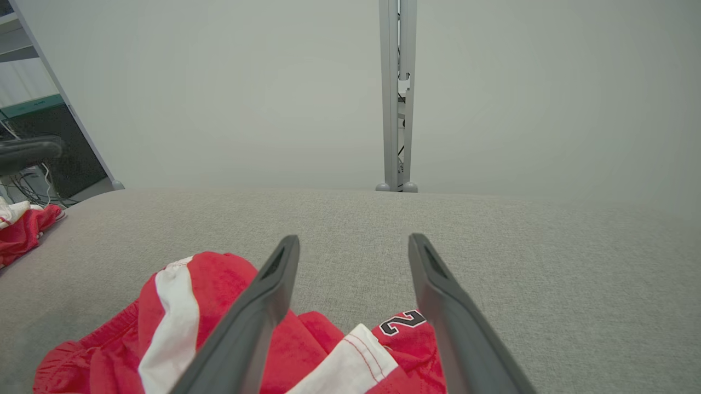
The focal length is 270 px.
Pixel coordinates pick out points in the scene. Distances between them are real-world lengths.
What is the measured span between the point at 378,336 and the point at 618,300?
0.216 meters

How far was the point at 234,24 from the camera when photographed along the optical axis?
23.22 inches

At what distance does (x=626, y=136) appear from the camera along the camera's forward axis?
53.7 centimetres

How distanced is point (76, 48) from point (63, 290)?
0.799 m

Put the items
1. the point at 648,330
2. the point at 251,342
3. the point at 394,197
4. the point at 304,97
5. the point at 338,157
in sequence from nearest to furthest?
the point at 251,342 → the point at 648,330 → the point at 394,197 → the point at 304,97 → the point at 338,157

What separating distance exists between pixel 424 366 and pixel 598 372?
12.2 cm

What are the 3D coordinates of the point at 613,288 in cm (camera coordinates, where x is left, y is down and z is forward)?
(-23.8, 6.4, 23.4)

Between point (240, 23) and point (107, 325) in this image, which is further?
point (240, 23)

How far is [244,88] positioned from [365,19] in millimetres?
328

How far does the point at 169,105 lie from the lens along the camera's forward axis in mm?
733

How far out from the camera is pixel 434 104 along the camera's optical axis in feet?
1.964

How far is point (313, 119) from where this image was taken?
0.670m

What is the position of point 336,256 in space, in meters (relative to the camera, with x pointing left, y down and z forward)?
(0.015, 0.042, 0.293)

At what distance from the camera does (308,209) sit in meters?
0.393

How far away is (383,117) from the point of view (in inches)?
24.99

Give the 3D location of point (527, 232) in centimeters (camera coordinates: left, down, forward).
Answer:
(-20.6, 1.7, 31.0)

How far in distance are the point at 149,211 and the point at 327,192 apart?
293 millimetres

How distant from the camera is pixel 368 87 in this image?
605 millimetres

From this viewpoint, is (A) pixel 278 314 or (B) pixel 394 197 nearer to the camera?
(A) pixel 278 314

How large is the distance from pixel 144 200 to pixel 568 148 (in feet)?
2.848

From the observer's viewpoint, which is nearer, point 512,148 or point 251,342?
point 251,342

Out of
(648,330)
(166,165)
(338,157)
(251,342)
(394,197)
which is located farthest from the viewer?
(166,165)

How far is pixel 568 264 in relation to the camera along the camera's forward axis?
0.263m
